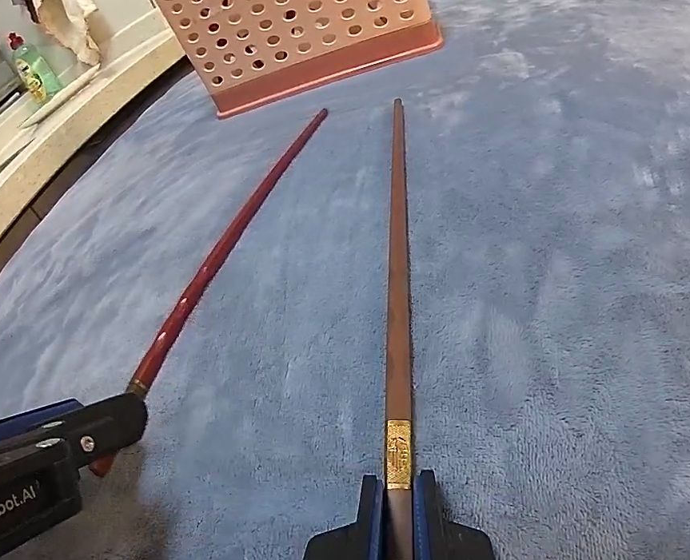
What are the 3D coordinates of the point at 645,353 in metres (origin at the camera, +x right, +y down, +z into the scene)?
(0.082, 0.017, 0.117)

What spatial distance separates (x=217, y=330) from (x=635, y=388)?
0.148 m

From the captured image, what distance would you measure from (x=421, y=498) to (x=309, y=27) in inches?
12.81

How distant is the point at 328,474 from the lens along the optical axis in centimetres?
12.9

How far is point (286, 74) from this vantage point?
353mm

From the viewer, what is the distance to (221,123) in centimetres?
37.2

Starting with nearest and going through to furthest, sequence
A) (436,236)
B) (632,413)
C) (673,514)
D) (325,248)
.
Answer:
(673,514), (632,413), (436,236), (325,248)

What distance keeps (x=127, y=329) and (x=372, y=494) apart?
15.9 cm

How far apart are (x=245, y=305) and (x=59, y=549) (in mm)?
122

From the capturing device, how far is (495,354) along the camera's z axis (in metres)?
0.136

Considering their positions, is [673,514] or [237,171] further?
[237,171]

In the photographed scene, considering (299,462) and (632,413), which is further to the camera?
(299,462)

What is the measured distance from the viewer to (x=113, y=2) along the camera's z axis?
2.615 feet

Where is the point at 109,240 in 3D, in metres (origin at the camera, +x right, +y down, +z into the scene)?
(-0.155, -0.032, 0.302)

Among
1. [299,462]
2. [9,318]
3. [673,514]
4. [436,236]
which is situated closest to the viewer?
[673,514]

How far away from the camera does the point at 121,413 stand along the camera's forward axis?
15.5cm

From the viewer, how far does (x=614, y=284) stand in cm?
13.6

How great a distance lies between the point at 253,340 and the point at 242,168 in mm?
144

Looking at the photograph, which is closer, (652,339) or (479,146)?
(652,339)

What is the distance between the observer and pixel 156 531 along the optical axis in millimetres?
135

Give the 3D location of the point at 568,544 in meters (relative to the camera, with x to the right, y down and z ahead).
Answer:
(0.050, 0.058, 0.092)

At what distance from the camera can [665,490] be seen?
0.090 meters

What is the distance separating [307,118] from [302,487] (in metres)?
0.240
